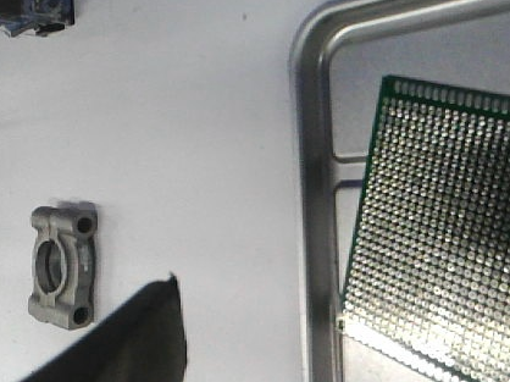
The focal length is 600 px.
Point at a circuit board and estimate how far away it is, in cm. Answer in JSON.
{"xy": [474, 171], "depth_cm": 15.8}
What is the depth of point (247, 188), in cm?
21.8
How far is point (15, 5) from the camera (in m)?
0.266
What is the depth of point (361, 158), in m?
0.184
